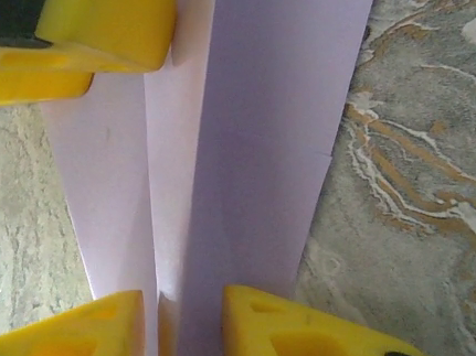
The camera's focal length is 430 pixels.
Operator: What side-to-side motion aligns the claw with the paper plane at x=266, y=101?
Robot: Right by 0.019m.
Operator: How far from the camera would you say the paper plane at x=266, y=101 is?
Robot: 0.098m.
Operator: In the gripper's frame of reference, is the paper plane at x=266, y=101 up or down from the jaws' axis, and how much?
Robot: Up by 0.039m.
